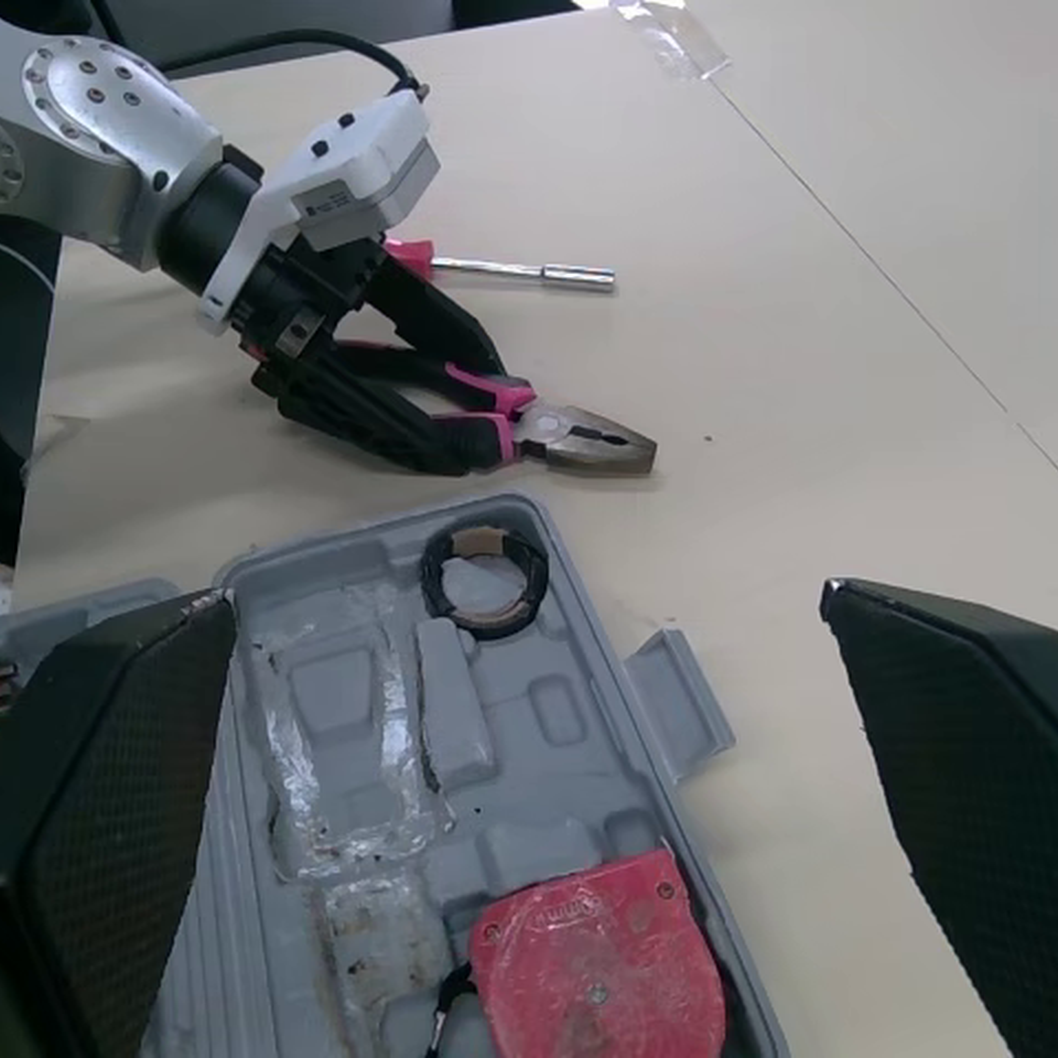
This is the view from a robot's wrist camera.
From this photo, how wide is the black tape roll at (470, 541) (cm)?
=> About 5 cm.
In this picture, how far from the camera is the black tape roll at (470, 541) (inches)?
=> Roughly 12 in from the viewpoint.
